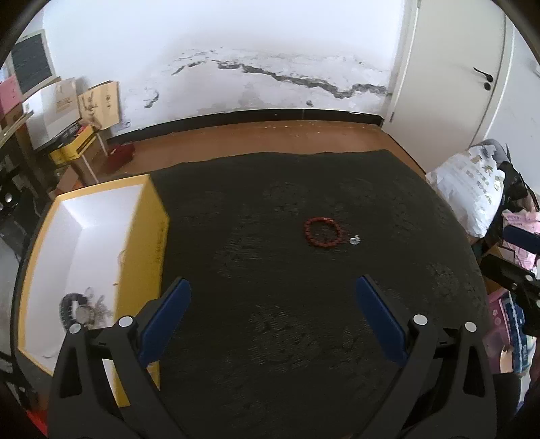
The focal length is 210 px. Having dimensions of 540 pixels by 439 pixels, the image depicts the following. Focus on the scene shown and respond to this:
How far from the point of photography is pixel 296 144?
1327 mm

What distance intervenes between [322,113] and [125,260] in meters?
1.736

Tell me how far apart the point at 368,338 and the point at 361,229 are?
0.194 metres

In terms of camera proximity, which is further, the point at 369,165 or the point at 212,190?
the point at 369,165

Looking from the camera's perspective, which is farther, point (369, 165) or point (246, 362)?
point (369, 165)

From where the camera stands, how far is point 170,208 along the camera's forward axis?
365 mm

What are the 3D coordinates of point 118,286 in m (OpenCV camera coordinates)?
(-0.155, 0.069, 0.161)

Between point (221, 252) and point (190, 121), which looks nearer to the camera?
point (221, 252)

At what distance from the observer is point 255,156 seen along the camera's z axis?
476 mm

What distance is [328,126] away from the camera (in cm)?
154.2

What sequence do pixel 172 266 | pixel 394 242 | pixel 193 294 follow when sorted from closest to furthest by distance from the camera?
1. pixel 193 294
2. pixel 172 266
3. pixel 394 242

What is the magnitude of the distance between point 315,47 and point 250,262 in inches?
61.07

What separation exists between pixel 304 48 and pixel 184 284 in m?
1.616

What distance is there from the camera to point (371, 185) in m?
0.433

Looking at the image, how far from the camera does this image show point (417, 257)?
0.317m

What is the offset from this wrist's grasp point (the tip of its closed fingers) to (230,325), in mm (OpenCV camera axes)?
(-54, 106, 116)

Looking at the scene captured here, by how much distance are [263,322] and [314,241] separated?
0.152 m

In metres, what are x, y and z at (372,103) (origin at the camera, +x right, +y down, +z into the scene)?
(0.915, -1.042, 1.497)

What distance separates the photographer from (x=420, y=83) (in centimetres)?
101.6

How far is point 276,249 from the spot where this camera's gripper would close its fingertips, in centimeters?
19.4

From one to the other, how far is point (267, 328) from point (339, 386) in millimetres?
130

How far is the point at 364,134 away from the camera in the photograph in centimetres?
152.3

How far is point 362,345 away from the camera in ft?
0.751

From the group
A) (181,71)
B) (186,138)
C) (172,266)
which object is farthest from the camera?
(186,138)

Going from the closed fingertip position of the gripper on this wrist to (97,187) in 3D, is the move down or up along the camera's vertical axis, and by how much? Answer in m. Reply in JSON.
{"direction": "up", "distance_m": 0.087}

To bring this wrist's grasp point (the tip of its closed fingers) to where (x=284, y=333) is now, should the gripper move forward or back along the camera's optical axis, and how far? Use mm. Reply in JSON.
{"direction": "forward", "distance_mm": 112}

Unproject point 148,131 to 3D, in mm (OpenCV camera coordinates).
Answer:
(-961, -688, 1321)
